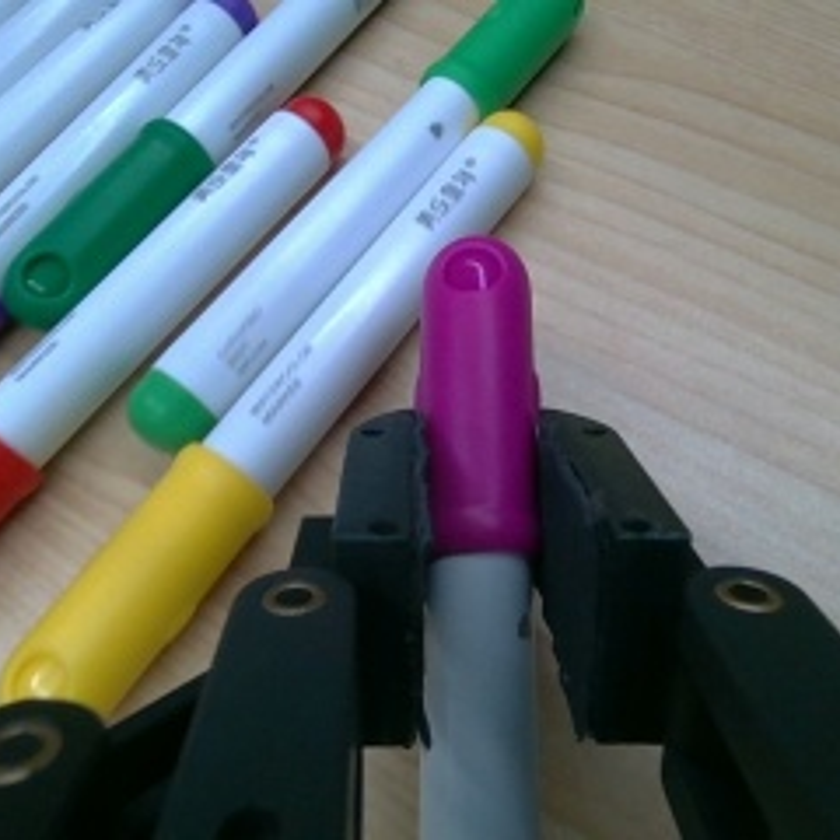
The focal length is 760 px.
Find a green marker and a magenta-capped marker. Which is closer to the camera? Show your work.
Green marker: pixel (187, 141), depth ≈ 14.8 cm
Magenta-capped marker: pixel (474, 379), depth ≈ 9.6 cm
Compare the depths: 9.6 < 14.8
Answer: magenta-capped marker
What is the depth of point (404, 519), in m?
0.072
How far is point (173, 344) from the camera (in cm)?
13.3
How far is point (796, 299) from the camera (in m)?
0.144
